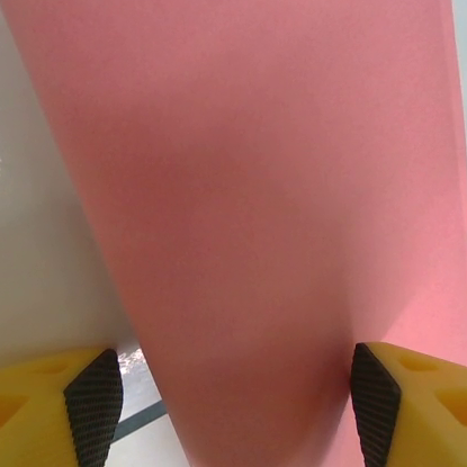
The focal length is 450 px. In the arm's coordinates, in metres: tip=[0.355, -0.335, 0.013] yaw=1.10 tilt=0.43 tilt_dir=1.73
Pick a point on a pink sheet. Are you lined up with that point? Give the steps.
Pink sheet: at (248, 84)
Going straight down, the gripper lands at: (231, 357)
Error right in the picture ≈ 0.002 m
Error up in the picture ≈ 0.057 m
Picture right, in the arm's axes = (cos(yaw), sin(yaw)) = (cos(1.10), sin(1.10)) = (0.454, 0.891)
Picture up, in the arm's axes = (-sin(yaw), cos(yaw)) = (-0.891, 0.454)
Move = error right × picture right + error up × picture up = 0.002 × (0.454, 0.891) + 0.057 × (-0.891, 0.454) = (-0.050, 0.028) m
Target = tip + move = (0.355, -0.335) + (-0.050, 0.028) = (0.305, -0.307) m
Length of the move = √((-0.050)² + 0.028²) = 0.057 m
Lined up (within 0.02 m)? 0.057 ≥ 0.02, so no
